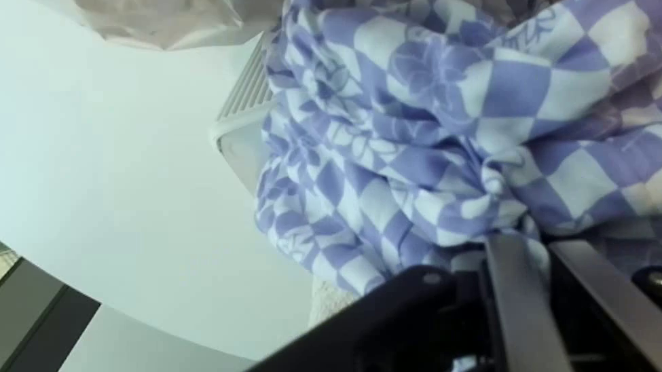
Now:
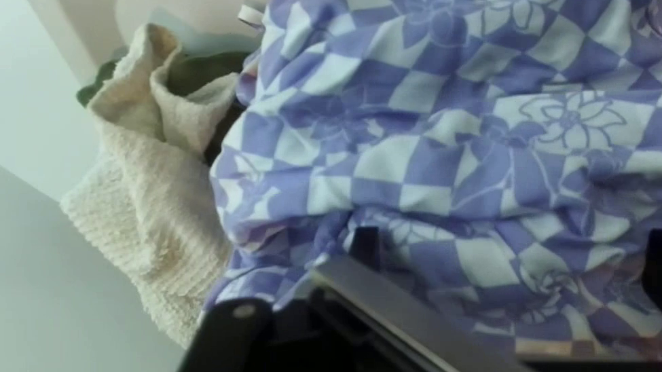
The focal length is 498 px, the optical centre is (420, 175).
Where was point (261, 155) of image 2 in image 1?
hidden
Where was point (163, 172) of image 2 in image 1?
hidden
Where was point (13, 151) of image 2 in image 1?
[167, 314]
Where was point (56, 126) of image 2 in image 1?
[204, 282]
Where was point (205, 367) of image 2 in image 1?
on the gripper
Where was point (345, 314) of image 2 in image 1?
on the gripper
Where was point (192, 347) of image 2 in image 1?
on the gripper
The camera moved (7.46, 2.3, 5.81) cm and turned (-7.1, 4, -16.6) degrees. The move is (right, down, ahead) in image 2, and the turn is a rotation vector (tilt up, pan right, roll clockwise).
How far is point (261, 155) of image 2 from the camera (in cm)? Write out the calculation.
Same point in image 1: hidden, so can't triangulate
Depth by eye ~ 16.2 cm
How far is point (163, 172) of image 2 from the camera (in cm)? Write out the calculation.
Same point in image 1: hidden, so can't triangulate
Depth by eye ~ 22.7 cm
